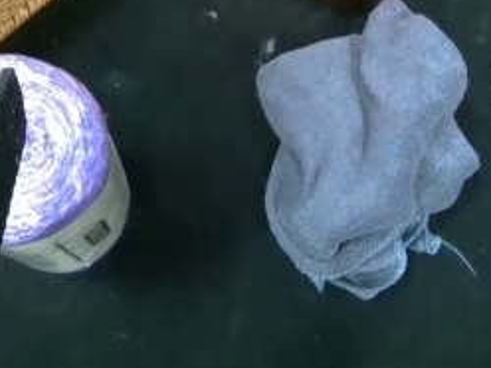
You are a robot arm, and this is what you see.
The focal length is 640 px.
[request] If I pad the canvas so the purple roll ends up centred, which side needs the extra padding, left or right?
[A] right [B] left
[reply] [B] left
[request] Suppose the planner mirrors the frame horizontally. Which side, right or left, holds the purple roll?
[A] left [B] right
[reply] [B] right
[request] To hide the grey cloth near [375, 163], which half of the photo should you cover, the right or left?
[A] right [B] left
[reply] [A] right
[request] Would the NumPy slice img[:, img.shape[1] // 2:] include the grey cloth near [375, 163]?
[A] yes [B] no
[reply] [A] yes
